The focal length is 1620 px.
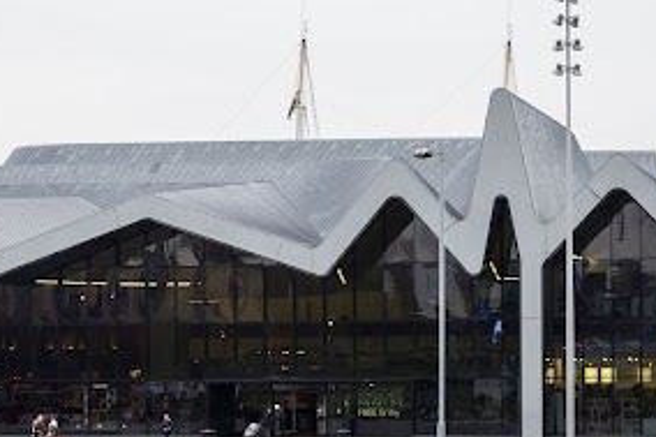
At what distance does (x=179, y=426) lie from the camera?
63847 millimetres

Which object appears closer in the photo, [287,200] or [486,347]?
[486,347]

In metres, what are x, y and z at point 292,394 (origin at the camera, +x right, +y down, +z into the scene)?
(-1.43, 7.04, 64.80)

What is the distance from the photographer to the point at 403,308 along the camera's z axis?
206ft

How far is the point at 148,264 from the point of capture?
2515 inches

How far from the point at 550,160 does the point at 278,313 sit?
12546mm

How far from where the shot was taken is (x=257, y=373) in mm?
63771

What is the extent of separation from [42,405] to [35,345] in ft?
7.99

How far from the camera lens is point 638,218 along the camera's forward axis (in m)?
60.1

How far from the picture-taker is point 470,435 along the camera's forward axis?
61091 mm

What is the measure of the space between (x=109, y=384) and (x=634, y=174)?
860 inches

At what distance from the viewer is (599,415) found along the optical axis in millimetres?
60726

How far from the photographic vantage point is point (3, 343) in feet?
211

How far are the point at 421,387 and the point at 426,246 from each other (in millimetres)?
5514

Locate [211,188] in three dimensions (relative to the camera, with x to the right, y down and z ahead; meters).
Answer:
(-4.95, -1.27, 68.81)

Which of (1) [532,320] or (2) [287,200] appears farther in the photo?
(2) [287,200]

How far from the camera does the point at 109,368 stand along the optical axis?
6406 cm

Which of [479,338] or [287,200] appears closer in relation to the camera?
[479,338]

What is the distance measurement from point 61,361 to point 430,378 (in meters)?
14.7

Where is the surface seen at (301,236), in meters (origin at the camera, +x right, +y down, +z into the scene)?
(-1.10, 0.77, 67.05)

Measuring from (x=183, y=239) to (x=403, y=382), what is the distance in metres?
10.3
